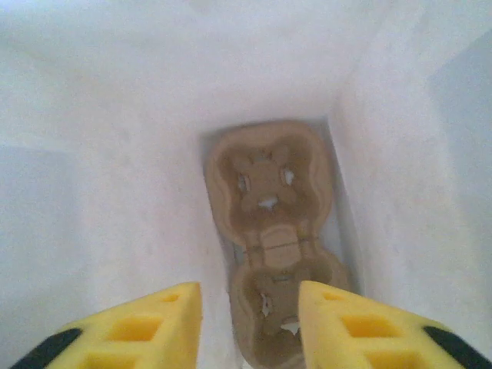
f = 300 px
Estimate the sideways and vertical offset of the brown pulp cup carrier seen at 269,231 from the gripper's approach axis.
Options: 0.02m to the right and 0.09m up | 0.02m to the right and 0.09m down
0.02m to the right and 0.09m down
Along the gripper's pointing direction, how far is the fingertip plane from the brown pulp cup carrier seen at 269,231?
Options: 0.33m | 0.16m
0.16m
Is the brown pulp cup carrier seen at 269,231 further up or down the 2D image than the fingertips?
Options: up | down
up
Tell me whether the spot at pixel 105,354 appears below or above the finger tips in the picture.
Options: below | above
below
